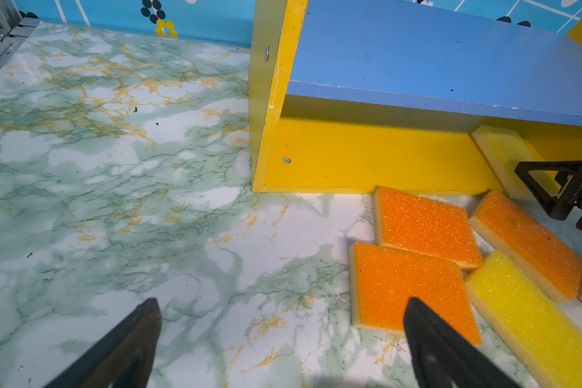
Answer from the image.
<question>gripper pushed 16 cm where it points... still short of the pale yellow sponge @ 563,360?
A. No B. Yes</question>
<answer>A</answer>
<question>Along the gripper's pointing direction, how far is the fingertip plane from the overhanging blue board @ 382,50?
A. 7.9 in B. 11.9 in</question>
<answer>A</answer>
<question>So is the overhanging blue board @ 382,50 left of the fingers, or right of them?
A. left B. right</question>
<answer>B</answer>
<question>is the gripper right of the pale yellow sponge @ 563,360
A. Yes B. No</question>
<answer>B</answer>
